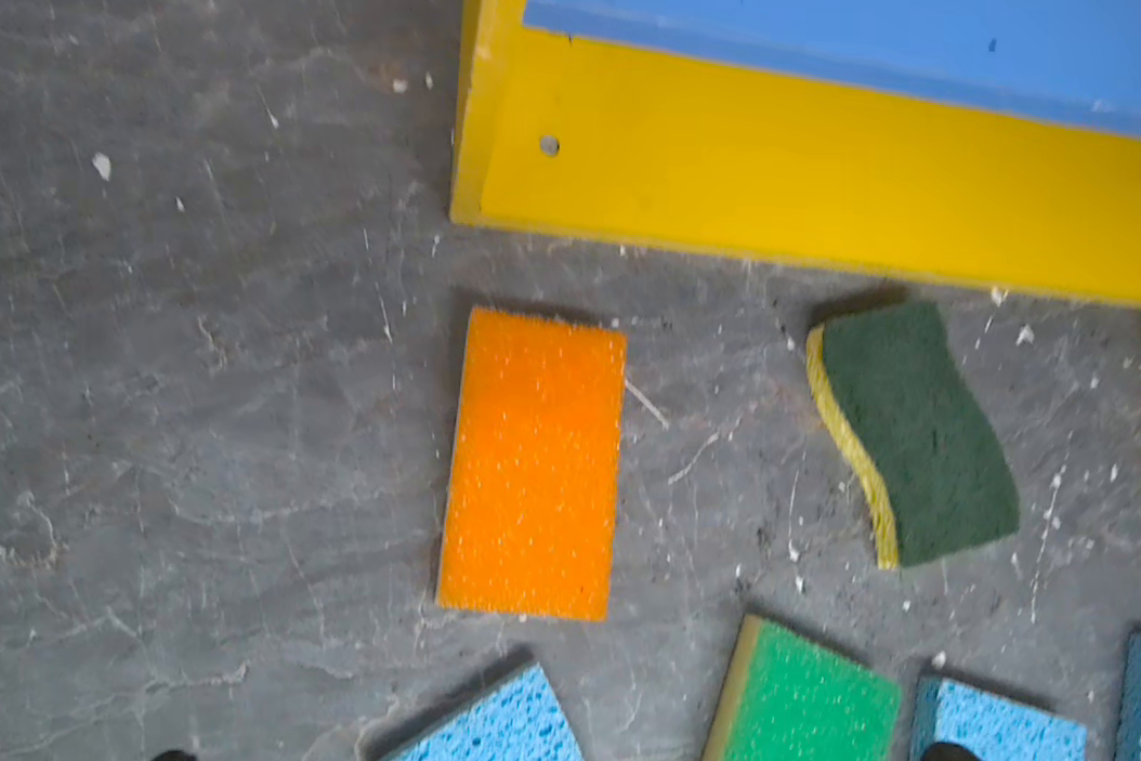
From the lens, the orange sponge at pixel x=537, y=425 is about 301 millimetres away.
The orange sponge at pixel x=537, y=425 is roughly 68 millimetres across.
